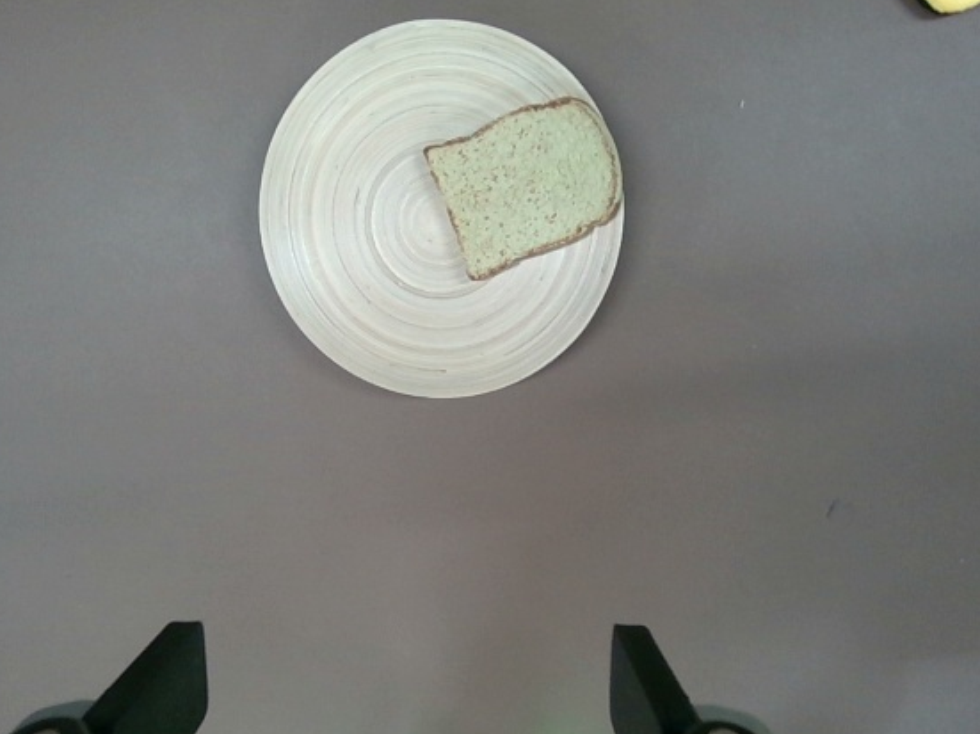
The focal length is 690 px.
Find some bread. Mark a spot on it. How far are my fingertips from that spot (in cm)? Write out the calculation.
Where the fingertips would meet: pixel (408, 666), depth ≈ 16.4 cm
Bread: pixel (527, 183), depth ≈ 55.4 cm
Forward = object depth - fingertip depth = 55.4 - 16.4 = 39.0 cm
Right of the fingertips ≈ 7.1 cm
Down from the fingertips ≈ -24.1 cm
Straight-line distance = √(forward² + right² + down²) = √(39.0² + 7.1² + (-24.1)²) = 46.4 cm
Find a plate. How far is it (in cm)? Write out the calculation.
Pixel: (358, 237)
Opposite edges: (384, 28), (490, 390)
Size in pixels = √((490 - 384)² + (390 - 28)²) = 377 px
Actual size ≈ 30.7 cm
Distance from the camera = focal length · actual size / size in pixels = 690 · 30.7 / 377 = 56.2 cm
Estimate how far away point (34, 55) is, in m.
0.583
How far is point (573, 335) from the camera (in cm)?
59.3
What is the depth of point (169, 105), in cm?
59.0
